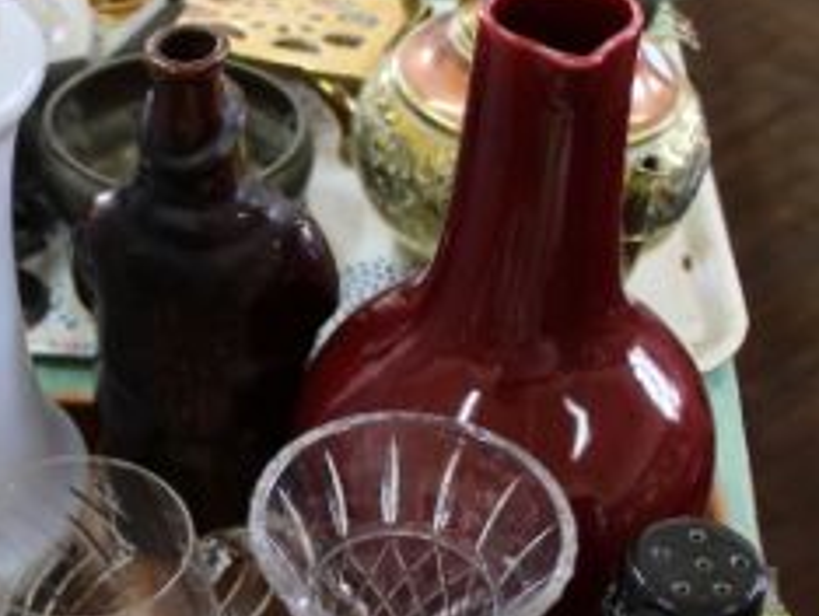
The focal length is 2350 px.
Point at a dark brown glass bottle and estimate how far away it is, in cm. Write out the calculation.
Pixel: (201, 288)
Opposite edges: (190, 26), (208, 526)
Apparent size = √((208 - 190)² + (526 - 26)²) = 500 px
Physical size ≈ 18.0 cm
Depth = focal length × physical size / apparent size = 2350 × 18.0 / 500 = 84.6 cm
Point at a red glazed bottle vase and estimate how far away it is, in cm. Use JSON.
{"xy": [540, 292], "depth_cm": 78.5}
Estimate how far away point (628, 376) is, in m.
0.800
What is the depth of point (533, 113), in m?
0.744
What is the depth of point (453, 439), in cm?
82.3
